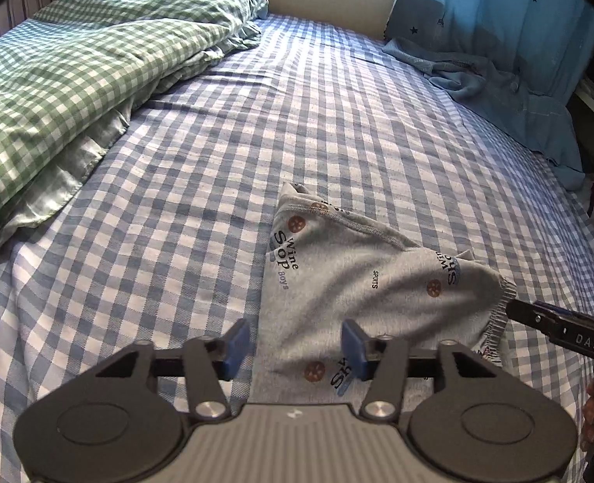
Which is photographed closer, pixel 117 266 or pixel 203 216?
pixel 117 266

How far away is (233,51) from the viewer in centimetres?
54.8

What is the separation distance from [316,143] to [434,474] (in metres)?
0.405

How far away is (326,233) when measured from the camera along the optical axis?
264mm

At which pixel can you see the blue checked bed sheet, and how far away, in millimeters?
(184,203), 289 millimeters

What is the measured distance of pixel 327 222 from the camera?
0.266 m

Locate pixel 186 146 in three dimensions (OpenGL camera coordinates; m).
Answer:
(-0.142, 0.124, -0.339)

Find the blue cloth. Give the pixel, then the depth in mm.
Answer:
[498, 83], 859 mm

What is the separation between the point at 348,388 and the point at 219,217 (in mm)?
204

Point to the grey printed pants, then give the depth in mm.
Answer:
(354,282), 243 mm

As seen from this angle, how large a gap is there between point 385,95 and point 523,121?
2.388ft

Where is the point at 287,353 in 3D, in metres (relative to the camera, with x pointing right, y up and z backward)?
(-0.007, -0.084, -0.205)

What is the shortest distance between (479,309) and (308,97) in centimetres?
42.8

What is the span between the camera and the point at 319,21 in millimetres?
868

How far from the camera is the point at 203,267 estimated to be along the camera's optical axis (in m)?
0.255

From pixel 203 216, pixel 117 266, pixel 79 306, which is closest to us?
pixel 79 306

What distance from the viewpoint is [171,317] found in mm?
221

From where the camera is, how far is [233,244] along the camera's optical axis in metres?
0.276

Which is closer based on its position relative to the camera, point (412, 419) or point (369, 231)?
point (412, 419)

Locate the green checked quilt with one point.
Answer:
(59,75)

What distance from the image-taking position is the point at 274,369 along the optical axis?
19.9cm
